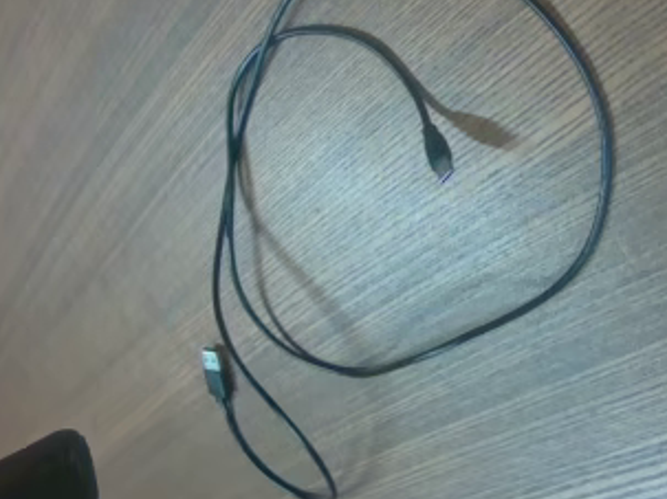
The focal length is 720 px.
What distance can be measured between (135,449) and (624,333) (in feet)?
1.235

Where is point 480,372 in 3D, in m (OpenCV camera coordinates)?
(0.067, 0.055, 0.318)

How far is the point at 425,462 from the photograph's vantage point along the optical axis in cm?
35.6

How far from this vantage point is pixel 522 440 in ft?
1.030

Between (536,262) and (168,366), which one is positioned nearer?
(536,262)

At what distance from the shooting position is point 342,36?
0.313m

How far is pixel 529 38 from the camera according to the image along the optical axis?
25.7 centimetres

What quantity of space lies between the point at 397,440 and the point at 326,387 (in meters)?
0.048

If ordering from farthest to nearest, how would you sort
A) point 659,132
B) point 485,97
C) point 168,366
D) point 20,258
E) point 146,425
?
1. point 20,258
2. point 146,425
3. point 168,366
4. point 485,97
5. point 659,132

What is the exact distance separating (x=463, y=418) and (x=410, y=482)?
0.185ft

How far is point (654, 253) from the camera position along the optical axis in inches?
9.84

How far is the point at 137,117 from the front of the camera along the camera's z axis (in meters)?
0.422

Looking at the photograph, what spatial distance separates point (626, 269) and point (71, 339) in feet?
1.348

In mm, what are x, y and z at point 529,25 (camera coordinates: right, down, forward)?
(73, -84, 256)

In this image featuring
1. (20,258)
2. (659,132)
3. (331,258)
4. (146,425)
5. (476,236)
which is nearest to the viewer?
(659,132)

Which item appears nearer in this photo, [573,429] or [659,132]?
[659,132]

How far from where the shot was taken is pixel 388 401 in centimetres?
36.1

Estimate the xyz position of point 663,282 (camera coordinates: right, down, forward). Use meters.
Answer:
(0.123, 0.013, 0.251)

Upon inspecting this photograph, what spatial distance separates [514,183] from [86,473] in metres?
0.214

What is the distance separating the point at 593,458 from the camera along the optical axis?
0.293 m

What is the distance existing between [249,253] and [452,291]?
12.6 centimetres

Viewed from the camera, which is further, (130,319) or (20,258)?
(20,258)

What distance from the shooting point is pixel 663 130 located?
0.235 m
